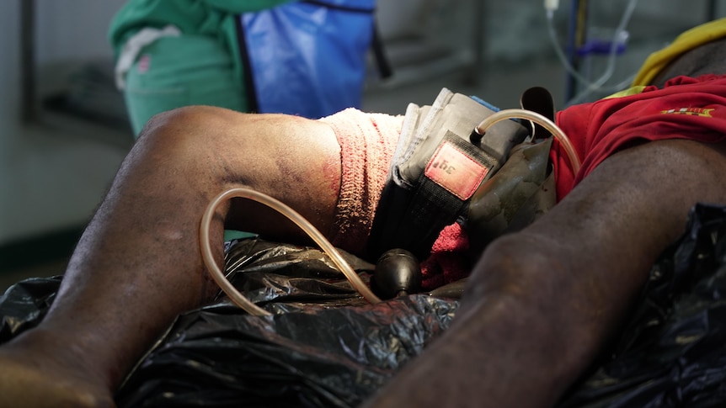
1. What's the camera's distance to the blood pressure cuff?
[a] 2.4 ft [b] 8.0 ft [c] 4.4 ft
c
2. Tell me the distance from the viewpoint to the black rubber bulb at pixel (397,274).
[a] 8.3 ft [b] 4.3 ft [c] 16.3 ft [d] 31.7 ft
b
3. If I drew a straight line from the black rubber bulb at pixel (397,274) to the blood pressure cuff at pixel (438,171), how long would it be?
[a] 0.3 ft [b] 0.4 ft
b
